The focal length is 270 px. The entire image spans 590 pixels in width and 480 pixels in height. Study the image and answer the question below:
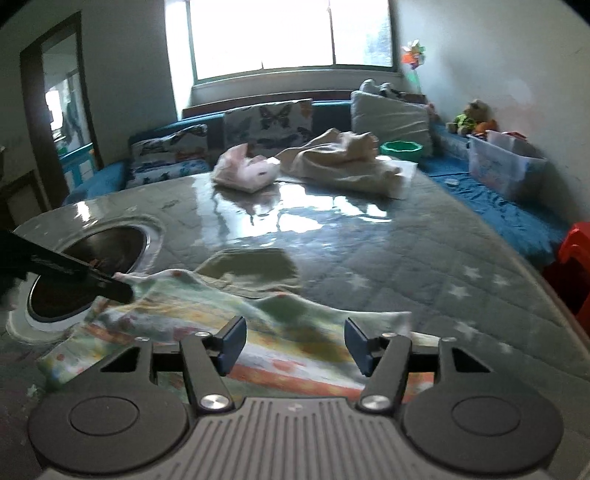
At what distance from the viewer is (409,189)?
0.433 metres

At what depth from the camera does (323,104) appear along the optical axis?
1.715 metres

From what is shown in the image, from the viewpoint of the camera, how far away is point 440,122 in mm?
1798

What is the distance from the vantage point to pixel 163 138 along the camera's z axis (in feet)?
5.451

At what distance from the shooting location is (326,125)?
1.777 m

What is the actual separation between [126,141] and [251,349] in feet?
7.462

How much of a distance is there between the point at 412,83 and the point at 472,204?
176.9 centimetres

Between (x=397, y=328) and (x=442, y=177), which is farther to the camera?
(x=442, y=177)

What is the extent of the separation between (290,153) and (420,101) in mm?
2106

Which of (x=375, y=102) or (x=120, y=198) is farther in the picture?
(x=375, y=102)

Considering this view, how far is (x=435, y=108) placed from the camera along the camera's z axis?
183.6 centimetres

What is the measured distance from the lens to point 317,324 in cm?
19.6

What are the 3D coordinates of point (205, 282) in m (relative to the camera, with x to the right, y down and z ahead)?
(-0.081, 0.024, 0.241)

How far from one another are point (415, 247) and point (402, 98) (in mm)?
2016

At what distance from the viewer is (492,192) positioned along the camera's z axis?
1114mm

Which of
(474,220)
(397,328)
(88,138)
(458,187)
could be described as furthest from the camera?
(88,138)

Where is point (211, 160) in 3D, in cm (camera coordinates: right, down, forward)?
(-58.0, -66.3, 176.9)
